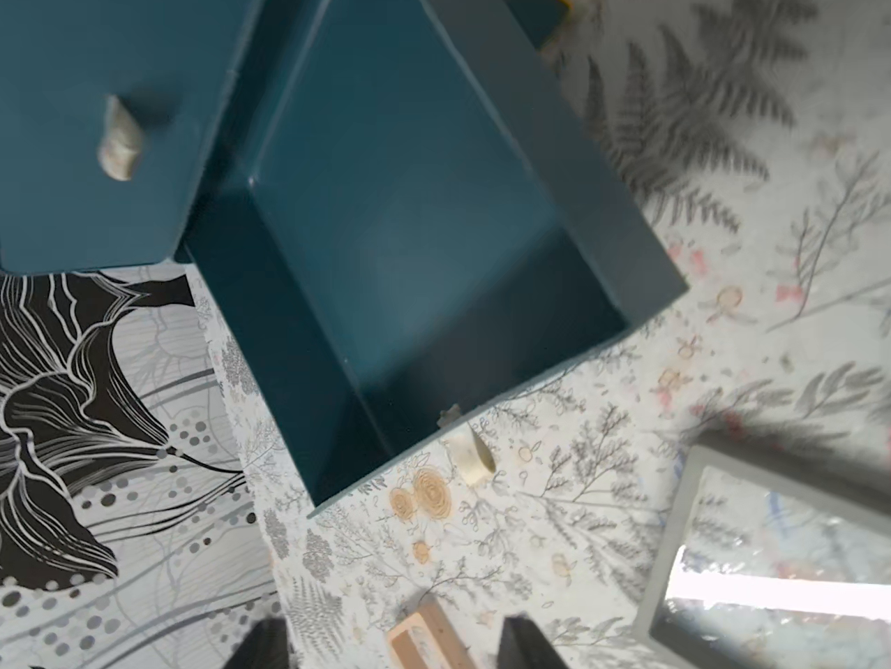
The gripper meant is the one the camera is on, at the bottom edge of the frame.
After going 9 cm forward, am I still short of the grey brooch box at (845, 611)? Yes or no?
No
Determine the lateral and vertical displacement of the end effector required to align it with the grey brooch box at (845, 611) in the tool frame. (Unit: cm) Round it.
Right 19 cm, then down 8 cm
